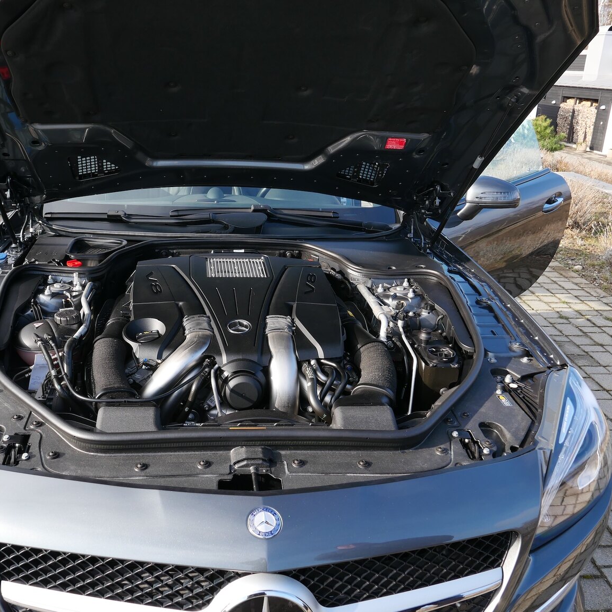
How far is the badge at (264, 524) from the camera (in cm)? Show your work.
Edge pixels: (246, 522), (282, 522)
True span: about 5.8 cm
Span in pixels = 282 - 246 = 36 px
Focal length: about 610 px
Depth = focal length * true span / span in pixels = 610 * 5.8 / 36 = 98.3 cm
